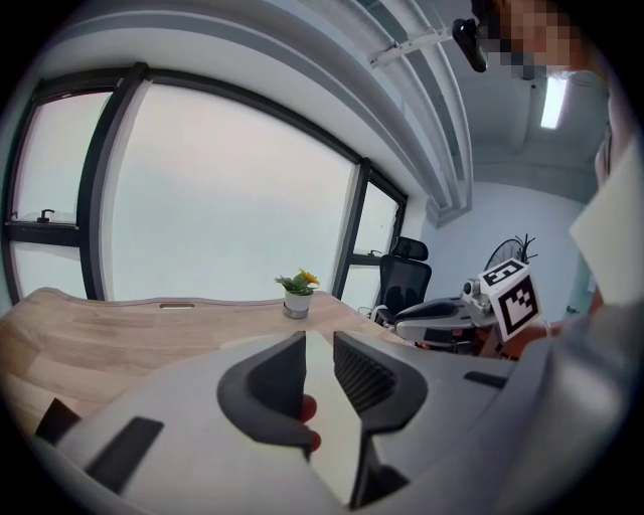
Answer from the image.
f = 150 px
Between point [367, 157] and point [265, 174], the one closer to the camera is point [265, 174].
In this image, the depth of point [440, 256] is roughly 212.4 cm.
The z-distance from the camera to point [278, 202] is 91.6 cm.
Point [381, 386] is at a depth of 5.5 cm.
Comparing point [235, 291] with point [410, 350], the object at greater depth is point [235, 291].
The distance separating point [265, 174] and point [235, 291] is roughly 74.5 cm.
